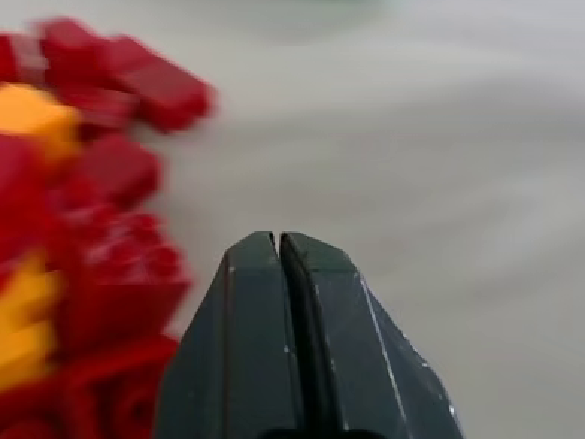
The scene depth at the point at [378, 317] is 7.3 centimeters.
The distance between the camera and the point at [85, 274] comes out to 15.1 centimeters.
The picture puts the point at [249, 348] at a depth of 6.6 centimeters.
